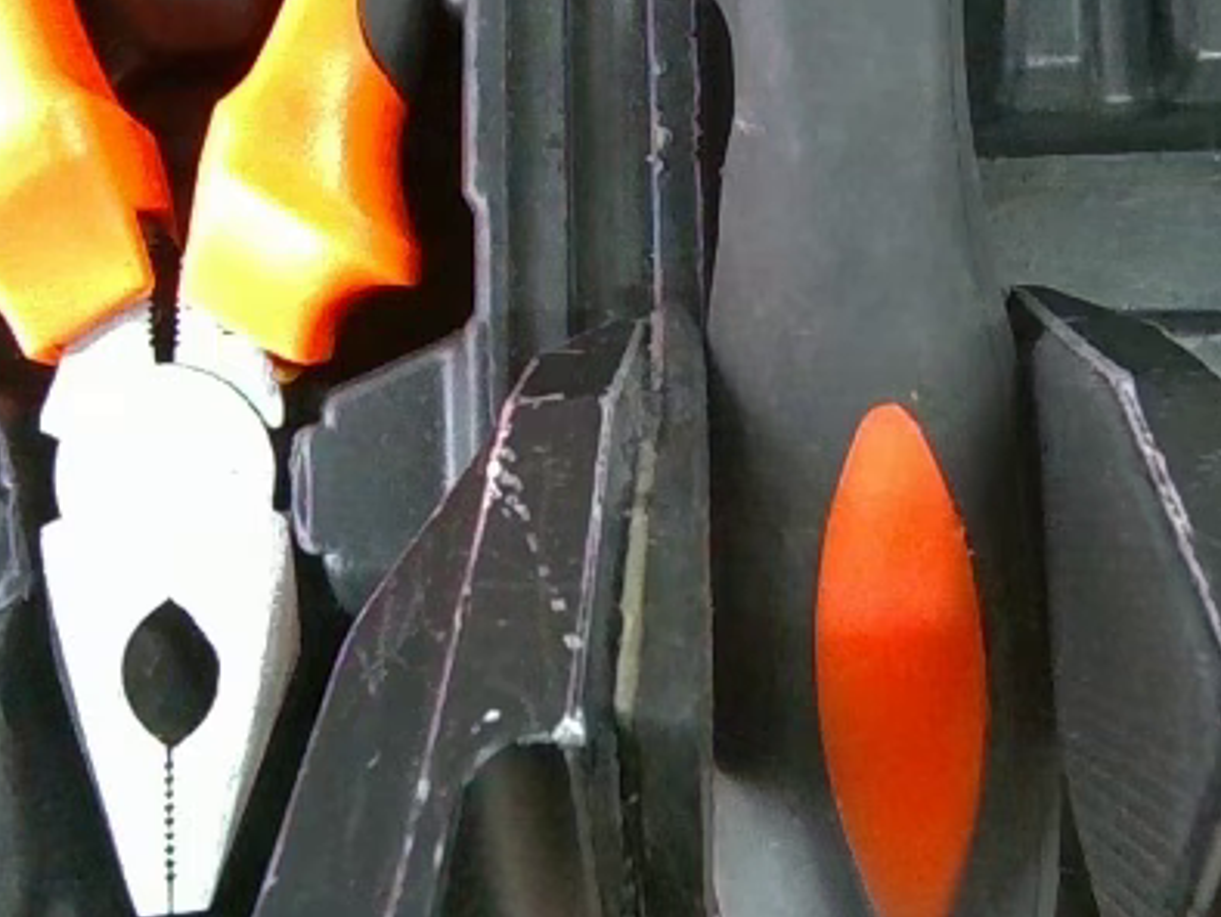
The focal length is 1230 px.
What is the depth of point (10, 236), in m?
0.103
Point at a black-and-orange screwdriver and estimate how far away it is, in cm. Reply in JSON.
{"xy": [850, 475], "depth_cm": 7.9}
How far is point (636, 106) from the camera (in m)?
0.105
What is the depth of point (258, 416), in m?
0.106
